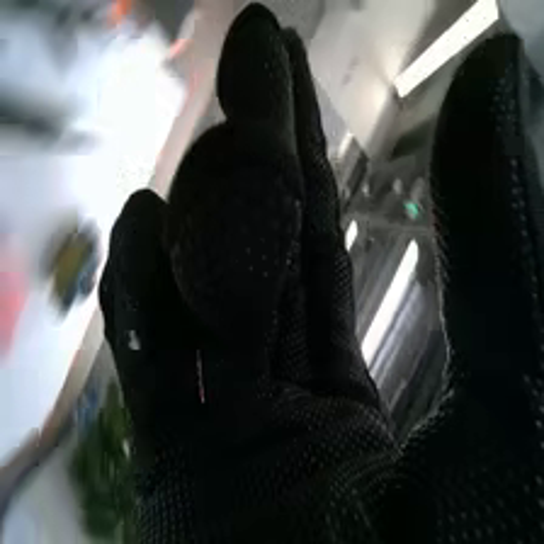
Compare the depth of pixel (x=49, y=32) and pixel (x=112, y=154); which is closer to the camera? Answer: pixel (x=49, y=32)
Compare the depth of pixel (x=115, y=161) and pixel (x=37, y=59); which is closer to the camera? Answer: pixel (x=37, y=59)
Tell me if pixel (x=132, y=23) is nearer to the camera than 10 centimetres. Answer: no
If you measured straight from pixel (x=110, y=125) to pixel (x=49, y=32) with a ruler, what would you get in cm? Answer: 6.9 centimetres
